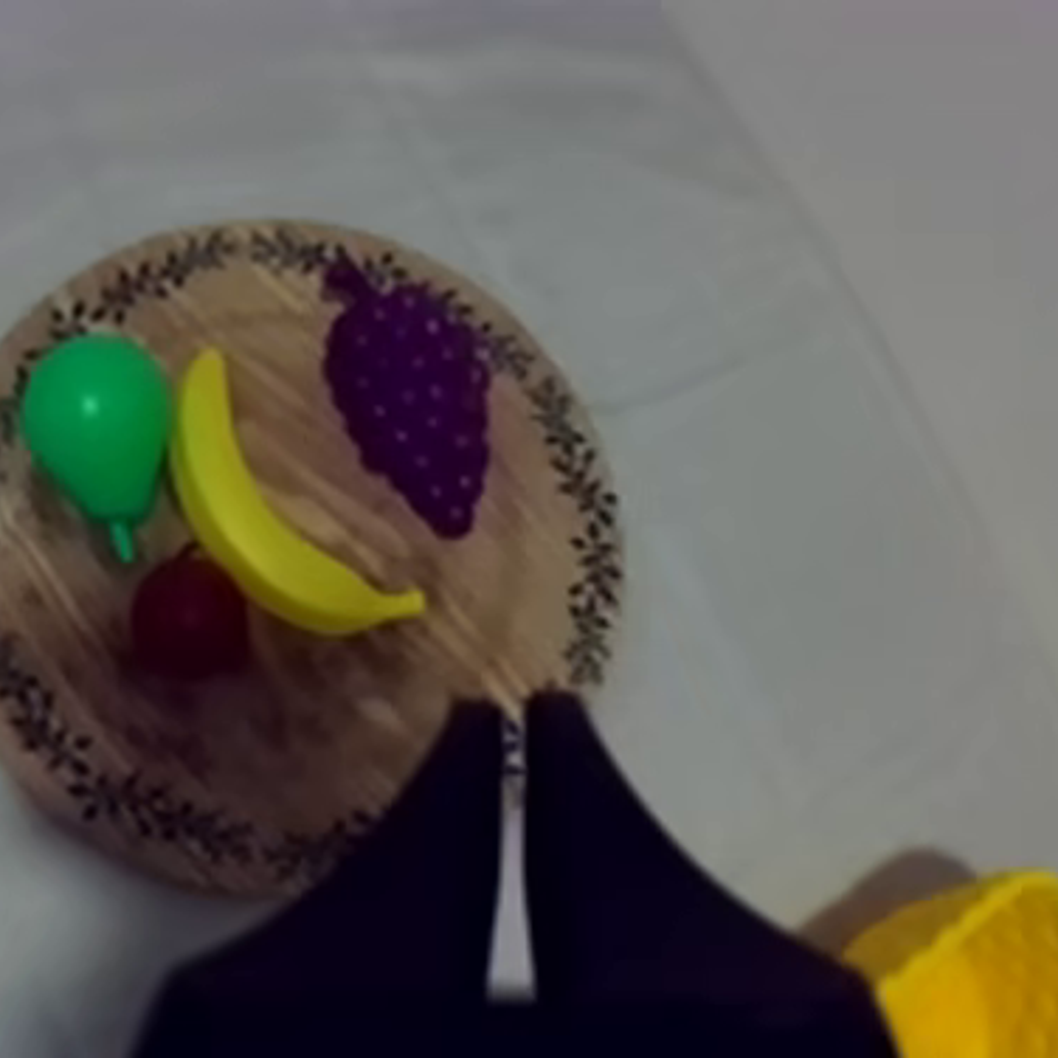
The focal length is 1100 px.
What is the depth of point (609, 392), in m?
0.54
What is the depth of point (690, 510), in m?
0.53
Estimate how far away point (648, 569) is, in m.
0.52
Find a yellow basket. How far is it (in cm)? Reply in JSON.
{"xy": [994, 969], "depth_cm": 49.6}
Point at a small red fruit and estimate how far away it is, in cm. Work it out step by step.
Pixel: (187, 600)
Endpoints: (183, 550), (192, 679)
Size in pixels = √((192 - 183)² + (679 - 550)²) = 129 px
Real size ≈ 5.0 cm
Distance = focal length × real size / size in pixels = 1100 × 5.0 / 129 = 42.6 cm
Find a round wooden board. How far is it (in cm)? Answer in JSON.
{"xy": [226, 778], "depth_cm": 41.9}
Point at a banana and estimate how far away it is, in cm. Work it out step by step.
Pixel: (279, 566)
Endpoints: (177, 410), (362, 629)
Size in pixels = √((362 - 177)² + (629 - 410)²) = 287 px
Real size ≈ 11.8 cm
Distance = focal length × real size / size in pixels = 1100 × 11.8 / 287 = 45.2 cm
